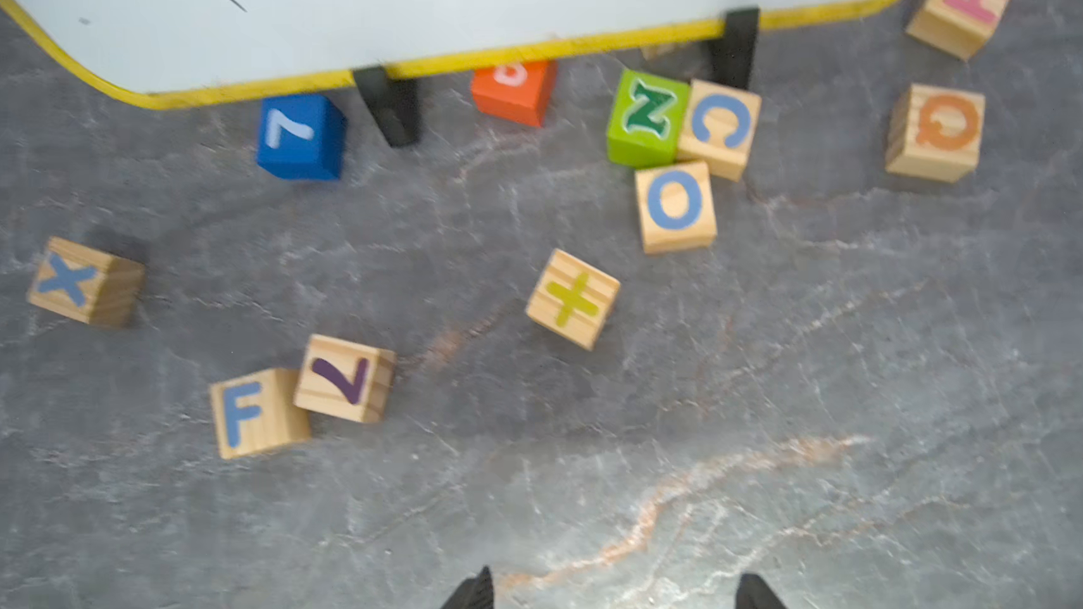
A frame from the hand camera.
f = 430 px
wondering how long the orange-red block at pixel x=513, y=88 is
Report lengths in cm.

I'd guess 3 cm.

